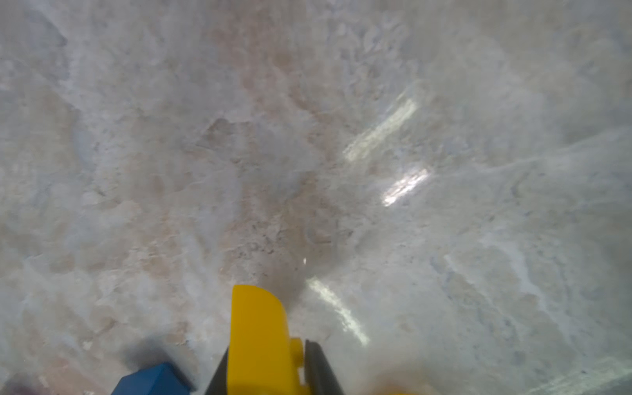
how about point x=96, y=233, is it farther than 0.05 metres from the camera yes
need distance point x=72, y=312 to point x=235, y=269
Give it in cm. 9.6 centimetres
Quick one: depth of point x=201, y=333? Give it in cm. 12.4 centimetres
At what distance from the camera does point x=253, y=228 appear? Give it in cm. 10.4 centimetres
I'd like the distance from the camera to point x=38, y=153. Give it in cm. 9.0 centimetres
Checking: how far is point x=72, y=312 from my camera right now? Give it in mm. 118 millimetres
